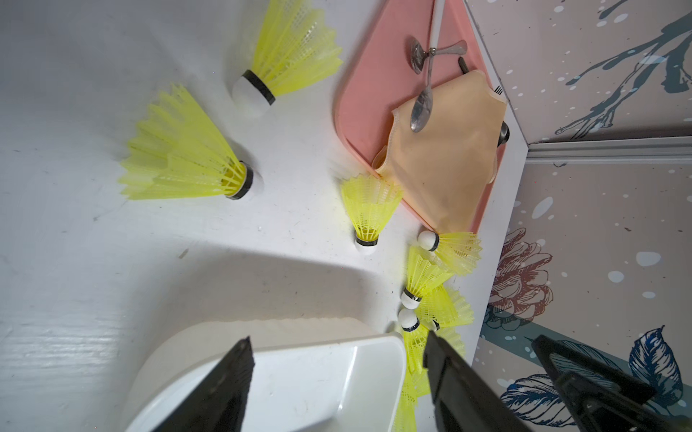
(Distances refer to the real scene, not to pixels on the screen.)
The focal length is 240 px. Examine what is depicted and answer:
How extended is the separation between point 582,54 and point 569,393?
530 mm

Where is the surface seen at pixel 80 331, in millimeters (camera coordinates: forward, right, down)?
(145, -158, 68)

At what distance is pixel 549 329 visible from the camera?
576 millimetres

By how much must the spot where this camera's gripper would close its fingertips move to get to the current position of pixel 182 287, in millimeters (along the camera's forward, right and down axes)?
(80, -117, 1)

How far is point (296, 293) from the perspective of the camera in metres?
0.239

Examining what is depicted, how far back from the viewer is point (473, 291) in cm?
53.1

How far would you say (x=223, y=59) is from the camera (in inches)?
6.82

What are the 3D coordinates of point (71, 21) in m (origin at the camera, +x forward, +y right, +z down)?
(0.127, -0.143, -0.093)

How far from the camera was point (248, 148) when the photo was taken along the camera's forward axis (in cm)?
19.2

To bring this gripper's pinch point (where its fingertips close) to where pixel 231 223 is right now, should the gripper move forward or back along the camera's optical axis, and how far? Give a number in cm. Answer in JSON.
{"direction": "forward", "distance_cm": 9.5}

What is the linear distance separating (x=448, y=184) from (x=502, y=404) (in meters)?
0.349

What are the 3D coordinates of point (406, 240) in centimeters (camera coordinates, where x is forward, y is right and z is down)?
(34.6, 9.2, 3.9)

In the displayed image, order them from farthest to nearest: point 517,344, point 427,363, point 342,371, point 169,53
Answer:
point 517,344
point 342,371
point 169,53
point 427,363

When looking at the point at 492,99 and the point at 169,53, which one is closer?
the point at 169,53

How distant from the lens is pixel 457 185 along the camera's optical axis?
0.390 metres

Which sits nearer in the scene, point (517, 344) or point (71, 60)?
point (71, 60)

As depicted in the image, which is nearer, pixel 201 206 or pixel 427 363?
pixel 427 363

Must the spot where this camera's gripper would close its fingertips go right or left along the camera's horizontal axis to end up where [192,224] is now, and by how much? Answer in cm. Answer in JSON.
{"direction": "left", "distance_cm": 10.8}

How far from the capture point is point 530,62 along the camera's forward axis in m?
0.471

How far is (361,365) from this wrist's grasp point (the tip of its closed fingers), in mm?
241

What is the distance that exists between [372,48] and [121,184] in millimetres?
244

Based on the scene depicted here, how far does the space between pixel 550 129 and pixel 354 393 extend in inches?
29.07

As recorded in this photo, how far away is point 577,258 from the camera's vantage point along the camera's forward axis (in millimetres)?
576

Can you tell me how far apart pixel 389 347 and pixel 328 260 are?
0.109 m

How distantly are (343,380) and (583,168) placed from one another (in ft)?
2.450

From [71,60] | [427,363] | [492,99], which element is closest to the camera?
[427,363]

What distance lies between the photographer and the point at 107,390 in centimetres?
15.7
